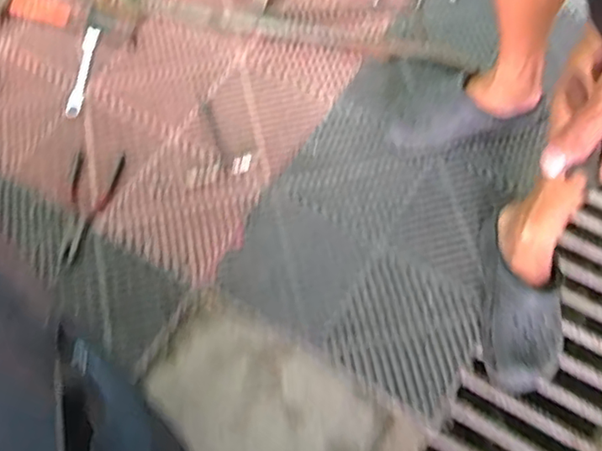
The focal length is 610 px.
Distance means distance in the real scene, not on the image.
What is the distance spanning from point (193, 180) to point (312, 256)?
9.33 inches

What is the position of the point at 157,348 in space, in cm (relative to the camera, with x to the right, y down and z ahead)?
(-21.1, 18.1, 91.4)

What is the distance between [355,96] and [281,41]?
0.18 m

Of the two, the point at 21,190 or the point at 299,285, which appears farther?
the point at 21,190

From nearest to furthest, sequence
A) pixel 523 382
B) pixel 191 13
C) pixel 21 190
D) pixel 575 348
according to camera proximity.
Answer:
pixel 523 382
pixel 575 348
pixel 21 190
pixel 191 13

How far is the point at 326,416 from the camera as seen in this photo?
0.86m

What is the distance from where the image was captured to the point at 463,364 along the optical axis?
34.52 inches

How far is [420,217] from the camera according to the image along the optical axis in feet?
3.20

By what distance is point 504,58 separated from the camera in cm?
89.9

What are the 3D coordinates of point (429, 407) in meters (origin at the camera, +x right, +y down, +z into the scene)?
(0.180, 0.256, 0.847)

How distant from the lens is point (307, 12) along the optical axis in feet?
3.84

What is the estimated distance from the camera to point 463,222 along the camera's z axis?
0.96 metres

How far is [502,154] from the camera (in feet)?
3.28

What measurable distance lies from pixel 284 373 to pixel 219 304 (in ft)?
0.48

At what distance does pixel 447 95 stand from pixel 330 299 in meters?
0.39

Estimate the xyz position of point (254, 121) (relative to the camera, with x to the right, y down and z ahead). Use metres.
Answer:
(-0.080, -0.180, 1.061)

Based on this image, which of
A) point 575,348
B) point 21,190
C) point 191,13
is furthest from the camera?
point 191,13

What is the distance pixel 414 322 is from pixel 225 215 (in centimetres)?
34.0

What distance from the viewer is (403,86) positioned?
42.37 inches

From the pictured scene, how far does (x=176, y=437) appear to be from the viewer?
0.70 m

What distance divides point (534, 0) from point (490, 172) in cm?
29.4

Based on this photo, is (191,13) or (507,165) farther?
(191,13)

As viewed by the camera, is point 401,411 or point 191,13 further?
point 191,13
